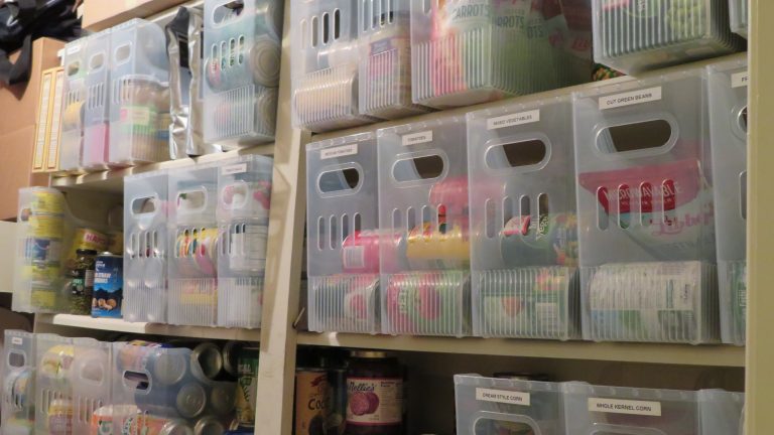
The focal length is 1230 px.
Checking the cardboard box @ [48, 122] against the shelf @ [539, 347], the farther from the camera turns out to be the cardboard box.
Judging from the image, the cardboard box @ [48, 122] is about 0.17 m long.
